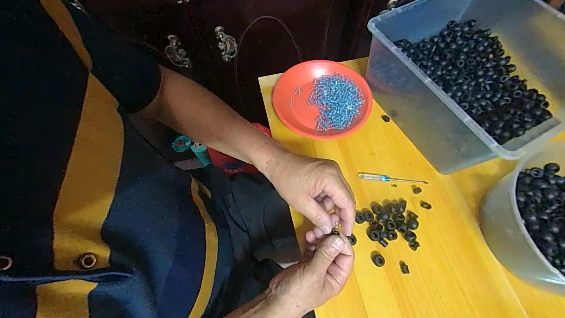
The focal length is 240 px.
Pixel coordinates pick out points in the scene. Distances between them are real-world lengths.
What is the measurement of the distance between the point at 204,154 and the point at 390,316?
0.69 m

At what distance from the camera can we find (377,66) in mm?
471

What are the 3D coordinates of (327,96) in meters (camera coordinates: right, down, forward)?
(0.097, -0.136, 0.522)

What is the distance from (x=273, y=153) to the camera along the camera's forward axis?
33.0cm

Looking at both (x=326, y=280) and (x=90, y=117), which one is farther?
(x=326, y=280)

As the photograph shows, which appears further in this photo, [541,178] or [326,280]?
[541,178]

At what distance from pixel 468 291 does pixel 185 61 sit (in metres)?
0.70

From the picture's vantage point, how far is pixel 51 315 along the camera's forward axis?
162 millimetres

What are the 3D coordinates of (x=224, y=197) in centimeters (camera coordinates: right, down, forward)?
(-11.7, 7.7, 48.5)

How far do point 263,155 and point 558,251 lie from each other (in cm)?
43.2

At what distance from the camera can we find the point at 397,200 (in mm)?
432

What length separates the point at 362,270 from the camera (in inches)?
15.50

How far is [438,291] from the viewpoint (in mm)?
373

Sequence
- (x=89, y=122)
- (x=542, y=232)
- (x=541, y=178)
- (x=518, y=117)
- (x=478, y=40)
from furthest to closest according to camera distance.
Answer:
(x=478, y=40) → (x=518, y=117) → (x=541, y=178) → (x=542, y=232) → (x=89, y=122)

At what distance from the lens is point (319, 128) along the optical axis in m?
0.49

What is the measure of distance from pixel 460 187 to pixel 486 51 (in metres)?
0.30

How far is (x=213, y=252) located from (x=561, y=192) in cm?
55.2

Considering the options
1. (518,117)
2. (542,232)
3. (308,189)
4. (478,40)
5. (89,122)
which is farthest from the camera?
(478,40)

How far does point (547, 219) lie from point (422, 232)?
168 mm

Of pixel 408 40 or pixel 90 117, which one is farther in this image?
pixel 408 40

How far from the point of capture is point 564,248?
339mm

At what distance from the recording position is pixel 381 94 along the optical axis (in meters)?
0.50

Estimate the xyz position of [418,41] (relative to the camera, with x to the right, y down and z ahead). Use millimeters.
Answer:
(294, -255, 524)
